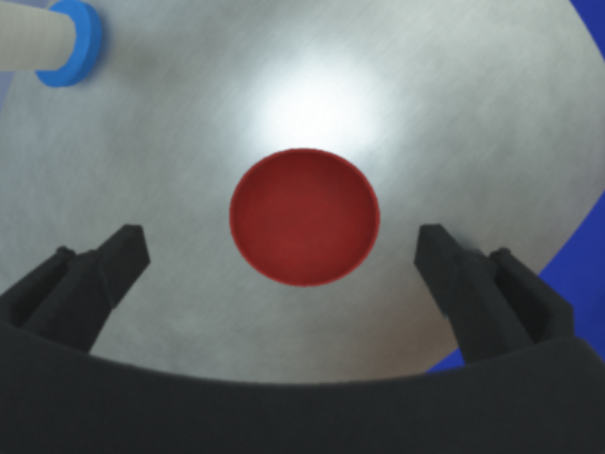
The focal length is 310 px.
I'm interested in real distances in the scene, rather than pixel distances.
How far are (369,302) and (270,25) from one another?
0.888 ft

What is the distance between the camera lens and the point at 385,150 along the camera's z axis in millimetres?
240

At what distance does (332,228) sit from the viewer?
266 mm

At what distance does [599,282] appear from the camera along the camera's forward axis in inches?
57.35

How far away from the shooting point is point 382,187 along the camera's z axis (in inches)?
9.99

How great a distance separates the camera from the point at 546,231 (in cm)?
26.8

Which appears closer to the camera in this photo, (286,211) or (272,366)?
(286,211)

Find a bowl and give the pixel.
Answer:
(303, 216)

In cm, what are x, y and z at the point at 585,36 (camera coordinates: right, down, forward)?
(30.5, -18.4, 17.9)

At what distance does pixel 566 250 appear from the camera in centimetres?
134.3

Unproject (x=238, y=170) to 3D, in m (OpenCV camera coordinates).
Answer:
(-0.054, -0.047, 0.251)

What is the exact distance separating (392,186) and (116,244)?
0.709 ft

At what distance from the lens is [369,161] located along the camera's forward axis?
0.804 feet

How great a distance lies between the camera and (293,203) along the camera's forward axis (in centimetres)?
25.7

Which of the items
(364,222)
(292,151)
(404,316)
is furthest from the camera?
(404,316)

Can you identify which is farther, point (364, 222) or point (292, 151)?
point (364, 222)

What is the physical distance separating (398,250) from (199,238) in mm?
186

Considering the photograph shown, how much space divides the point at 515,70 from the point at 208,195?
0.997 feet
